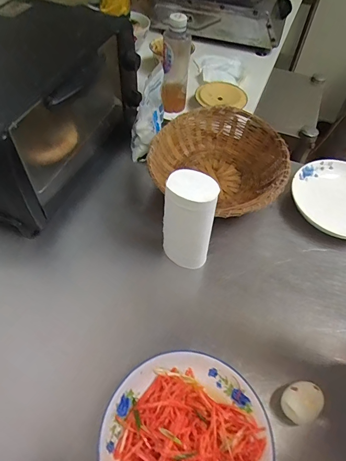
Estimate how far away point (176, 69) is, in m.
0.649
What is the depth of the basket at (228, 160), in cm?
60.1
